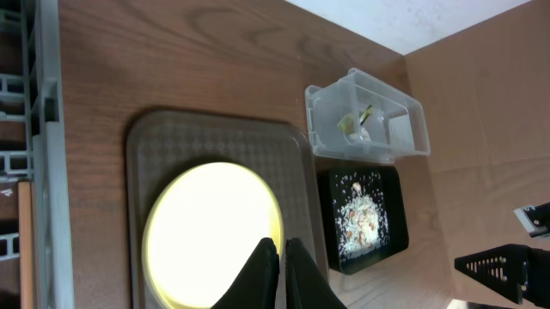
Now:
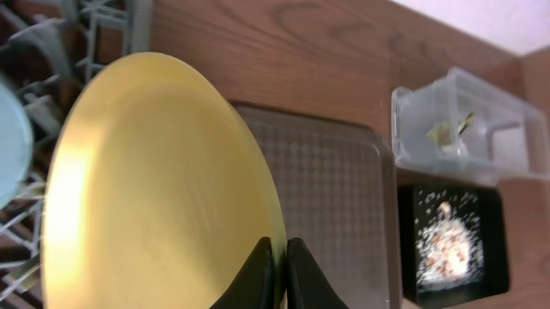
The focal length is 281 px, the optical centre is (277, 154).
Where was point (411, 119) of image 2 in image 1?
[323, 113]
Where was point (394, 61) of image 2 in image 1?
[304, 61]
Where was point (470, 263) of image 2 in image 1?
[379, 230]
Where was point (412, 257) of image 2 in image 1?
[334, 233]
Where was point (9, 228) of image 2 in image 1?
out of view
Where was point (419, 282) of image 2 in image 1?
[341, 253]
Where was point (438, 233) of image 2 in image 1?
[353, 209]
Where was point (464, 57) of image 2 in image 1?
[362, 57]
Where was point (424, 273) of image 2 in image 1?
[345, 244]
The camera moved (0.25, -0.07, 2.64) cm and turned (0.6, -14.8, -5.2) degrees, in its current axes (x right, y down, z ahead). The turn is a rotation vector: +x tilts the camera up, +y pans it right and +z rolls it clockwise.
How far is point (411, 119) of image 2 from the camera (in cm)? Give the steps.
Match in image 1: (323, 113)
Lens distortion: small
Corrected for the turn = (323, 113) rotated by (-0.6, 14.8, 5.2) degrees = (406, 121)
Parallax in x = 406 - 411 = -5 px, too small to triangulate
Estimated depth ~ 48.0 cm
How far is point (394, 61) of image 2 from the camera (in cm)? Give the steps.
Match in image 1: (304, 61)
Lens distortion: small
Corrected for the turn = (304, 61) rotated by (-0.6, 14.8, 5.2) degrees = (390, 65)
Parallax in x = 390 - 394 = -4 px, too small to triangulate
Estimated depth ~ 49.8 cm
